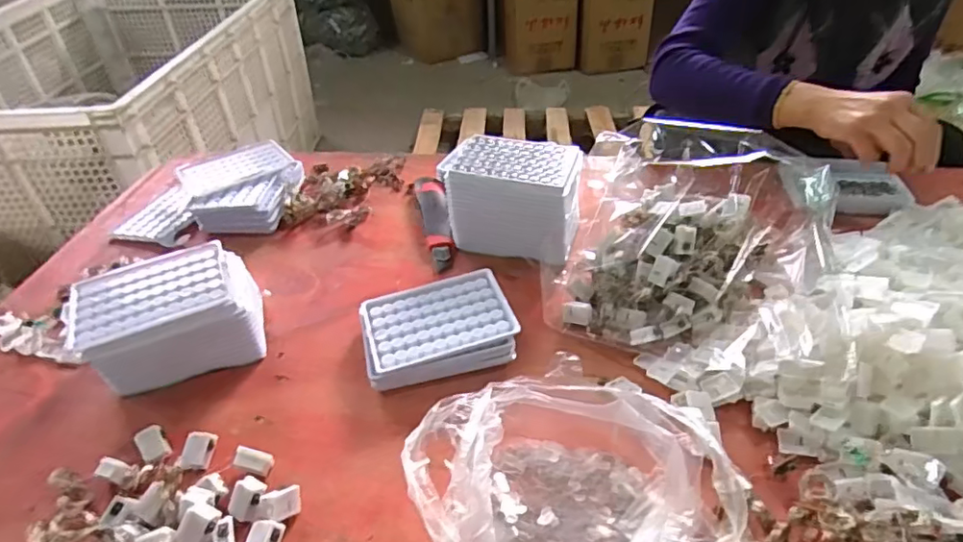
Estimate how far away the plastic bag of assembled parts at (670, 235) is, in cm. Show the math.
Opposite edges: (541, 268), (827, 267)
Real span: about 26.3 cm
Apparent span = sqrt((827 - 541)^2 + (268 - 267)^2) = 286 px
Focal length: about 580 px
Distance from the camera = focal length * real span / apparent span = 580 * 26.3 / 286 = 53.3 cm
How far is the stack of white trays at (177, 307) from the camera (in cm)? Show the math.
Opposite edges: (66, 347), (261, 292)
Real span: about 18.7 cm
Apparent span = sqrt((261 - 66)^2 + (347 - 292)^2) = 203 px
Distance from the camera = focal length * real span / apparent span = 580 * 18.7 / 203 = 53.4 cm
